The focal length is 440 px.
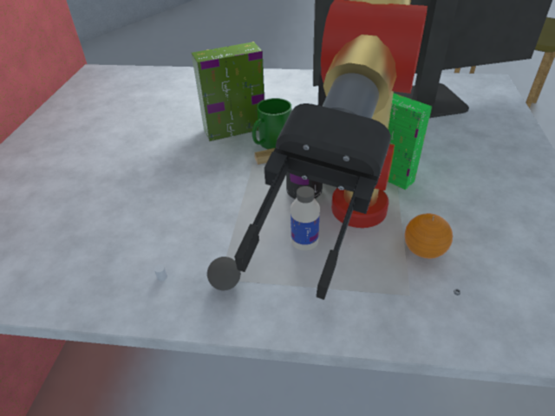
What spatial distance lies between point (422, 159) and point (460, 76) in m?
0.475

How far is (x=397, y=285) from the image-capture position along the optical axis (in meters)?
0.739

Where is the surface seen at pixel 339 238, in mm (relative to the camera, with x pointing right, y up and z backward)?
(46, -23, -323)

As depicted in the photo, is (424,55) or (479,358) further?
(424,55)

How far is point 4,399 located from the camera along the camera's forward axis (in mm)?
1179

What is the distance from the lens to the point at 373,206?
0.838 meters

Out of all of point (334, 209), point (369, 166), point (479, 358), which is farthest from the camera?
point (334, 209)

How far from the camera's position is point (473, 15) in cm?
106.7

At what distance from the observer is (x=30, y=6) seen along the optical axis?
1.191 m

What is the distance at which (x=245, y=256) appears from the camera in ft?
1.054

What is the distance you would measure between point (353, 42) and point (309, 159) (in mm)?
135

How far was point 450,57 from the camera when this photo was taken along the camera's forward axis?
1130mm

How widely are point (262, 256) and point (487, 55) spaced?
83.7 cm

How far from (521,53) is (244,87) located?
0.755 metres

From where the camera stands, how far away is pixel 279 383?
1.319m

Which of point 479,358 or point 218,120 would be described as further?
point 218,120

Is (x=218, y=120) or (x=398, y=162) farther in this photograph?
(x=218, y=120)

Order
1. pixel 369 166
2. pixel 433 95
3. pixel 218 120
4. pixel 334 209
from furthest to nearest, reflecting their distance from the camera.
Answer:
1. pixel 433 95
2. pixel 218 120
3. pixel 334 209
4. pixel 369 166

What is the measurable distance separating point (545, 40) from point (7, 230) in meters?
2.314

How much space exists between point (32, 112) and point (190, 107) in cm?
44.1

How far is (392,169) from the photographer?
92.1cm

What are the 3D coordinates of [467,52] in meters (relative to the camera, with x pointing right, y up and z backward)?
(0.493, 0.403, -1.131)

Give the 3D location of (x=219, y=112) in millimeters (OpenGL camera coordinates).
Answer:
(-139, 230, -1049)
